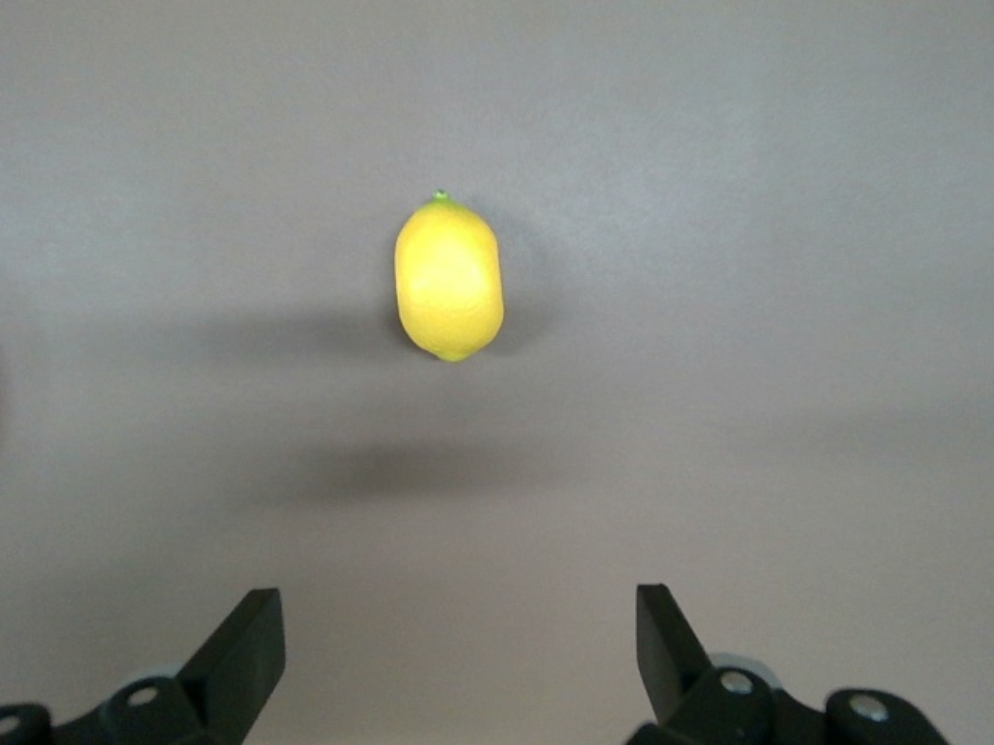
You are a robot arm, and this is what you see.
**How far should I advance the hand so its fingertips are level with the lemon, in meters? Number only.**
0.159

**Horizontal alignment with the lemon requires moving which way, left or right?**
left

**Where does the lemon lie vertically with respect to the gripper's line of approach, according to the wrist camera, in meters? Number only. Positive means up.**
+0.101

